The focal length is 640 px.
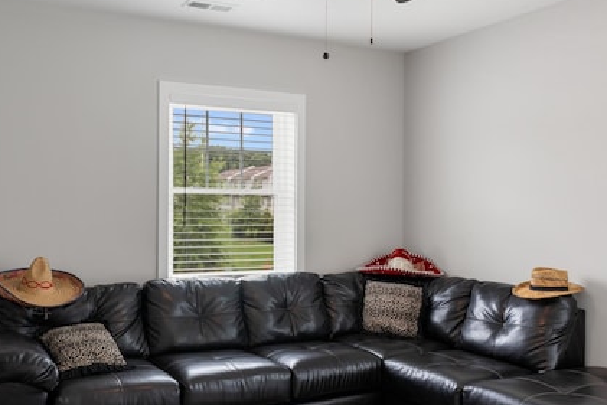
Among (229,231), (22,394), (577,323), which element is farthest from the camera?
(229,231)

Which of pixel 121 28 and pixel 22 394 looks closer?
pixel 22 394

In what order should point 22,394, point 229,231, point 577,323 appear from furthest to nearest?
point 229,231
point 577,323
point 22,394

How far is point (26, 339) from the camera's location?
131 inches

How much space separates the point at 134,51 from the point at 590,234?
3.14 meters

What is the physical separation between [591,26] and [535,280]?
1555 millimetres

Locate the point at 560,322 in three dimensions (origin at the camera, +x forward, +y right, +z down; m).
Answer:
(3.77, 1.46, 0.69)

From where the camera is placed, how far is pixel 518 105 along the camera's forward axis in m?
4.49

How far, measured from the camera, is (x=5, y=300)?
3.55 meters

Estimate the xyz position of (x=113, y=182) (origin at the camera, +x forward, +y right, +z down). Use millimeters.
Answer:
(4213, -1291, -138)

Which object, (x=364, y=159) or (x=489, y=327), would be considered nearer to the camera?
(x=489, y=327)

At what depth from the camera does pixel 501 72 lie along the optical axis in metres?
4.61

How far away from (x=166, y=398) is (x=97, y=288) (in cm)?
104

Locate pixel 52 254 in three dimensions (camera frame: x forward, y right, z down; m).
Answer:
(3.99, -1.63, 0.34)

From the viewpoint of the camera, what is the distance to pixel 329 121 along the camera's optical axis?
5.13 meters

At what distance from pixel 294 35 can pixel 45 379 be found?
3088 mm

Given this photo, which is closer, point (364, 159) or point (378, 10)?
point (378, 10)

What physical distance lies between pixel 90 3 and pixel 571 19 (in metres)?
3.01

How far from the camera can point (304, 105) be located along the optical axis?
5.00m

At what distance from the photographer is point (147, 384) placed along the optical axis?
3228 mm

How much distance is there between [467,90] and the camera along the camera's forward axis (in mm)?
4888

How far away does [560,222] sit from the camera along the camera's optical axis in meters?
4.17

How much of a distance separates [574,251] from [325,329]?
65.9 inches
